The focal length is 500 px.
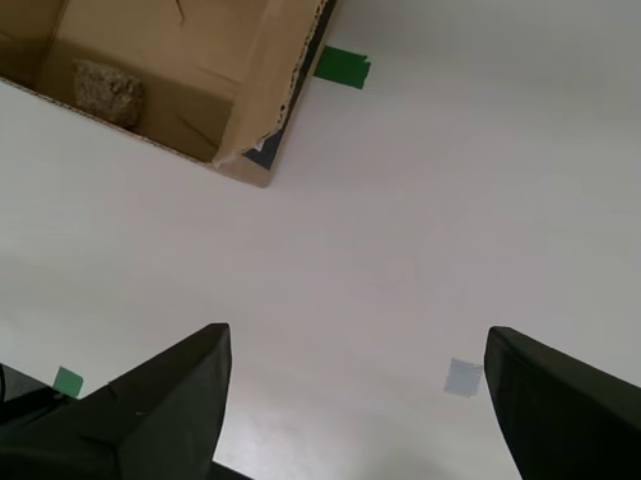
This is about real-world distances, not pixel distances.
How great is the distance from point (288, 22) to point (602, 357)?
0.307 m

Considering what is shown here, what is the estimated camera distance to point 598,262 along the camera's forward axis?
355 millimetres

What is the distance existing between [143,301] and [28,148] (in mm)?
175

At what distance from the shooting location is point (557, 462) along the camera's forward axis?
0.257ft

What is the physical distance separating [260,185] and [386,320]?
0.466 ft

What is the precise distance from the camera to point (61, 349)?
0.424 m

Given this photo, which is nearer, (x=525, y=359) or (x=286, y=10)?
(x=525, y=359)

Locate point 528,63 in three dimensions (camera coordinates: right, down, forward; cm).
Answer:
(15.4, -13.1, 37.1)

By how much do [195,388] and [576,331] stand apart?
344mm

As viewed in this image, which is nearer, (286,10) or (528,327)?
(286,10)

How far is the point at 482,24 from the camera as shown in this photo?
14.93 inches

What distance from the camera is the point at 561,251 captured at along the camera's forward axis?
359 mm

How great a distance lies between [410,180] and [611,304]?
16.9 cm

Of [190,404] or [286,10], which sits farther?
[286,10]

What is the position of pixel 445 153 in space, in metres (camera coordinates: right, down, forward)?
(0.094, -0.065, 0.378)

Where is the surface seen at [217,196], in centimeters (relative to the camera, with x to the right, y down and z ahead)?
(-8.4, -3.5, 40.4)

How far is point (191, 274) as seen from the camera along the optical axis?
1.329ft

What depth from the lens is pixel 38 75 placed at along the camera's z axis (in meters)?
0.429

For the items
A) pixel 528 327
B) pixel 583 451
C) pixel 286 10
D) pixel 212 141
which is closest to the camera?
pixel 583 451

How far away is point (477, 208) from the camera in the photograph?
0.371 metres

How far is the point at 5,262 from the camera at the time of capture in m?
0.437

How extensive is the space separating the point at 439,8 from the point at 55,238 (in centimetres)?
37.1

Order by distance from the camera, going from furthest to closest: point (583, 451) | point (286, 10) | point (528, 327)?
point (528, 327), point (286, 10), point (583, 451)
